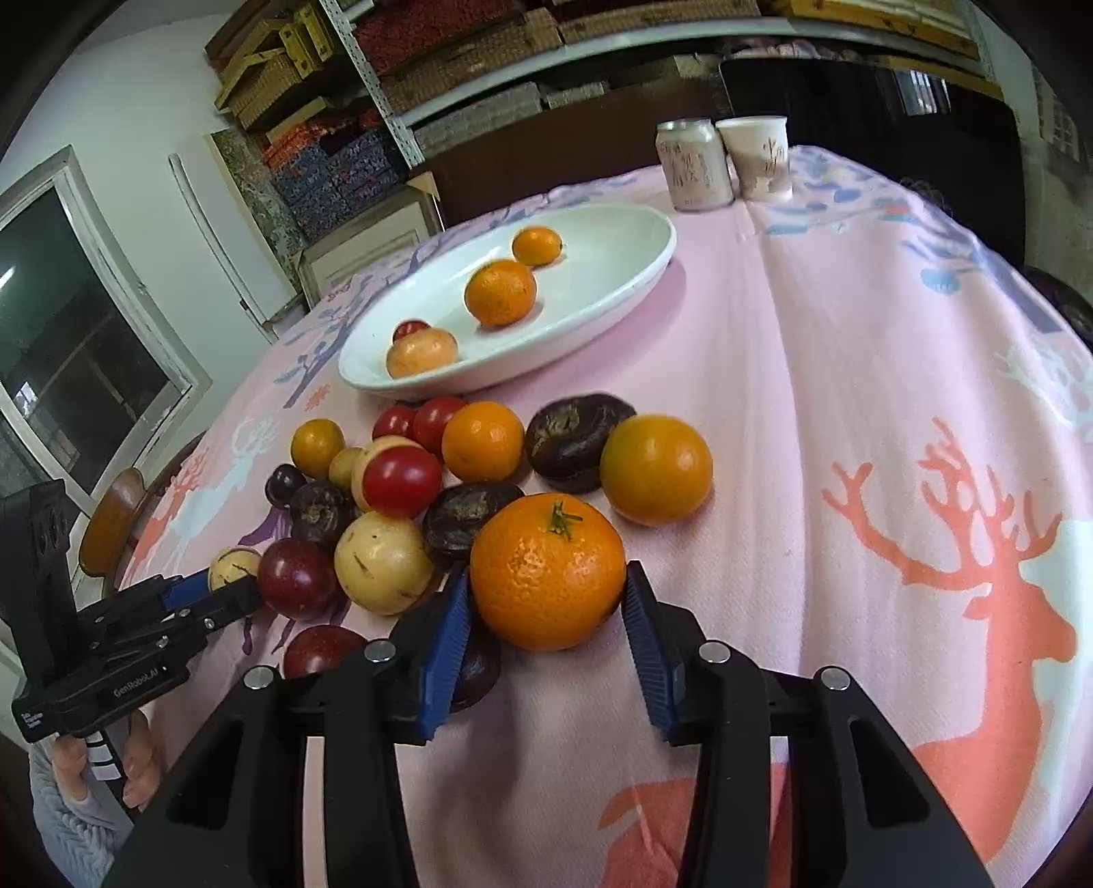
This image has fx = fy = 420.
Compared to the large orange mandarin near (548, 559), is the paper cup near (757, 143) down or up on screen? up
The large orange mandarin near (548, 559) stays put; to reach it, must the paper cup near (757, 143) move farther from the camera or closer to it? closer
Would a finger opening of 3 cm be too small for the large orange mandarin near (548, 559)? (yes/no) Yes.
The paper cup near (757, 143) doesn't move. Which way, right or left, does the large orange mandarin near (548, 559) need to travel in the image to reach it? right
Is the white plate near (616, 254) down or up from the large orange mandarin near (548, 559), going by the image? up
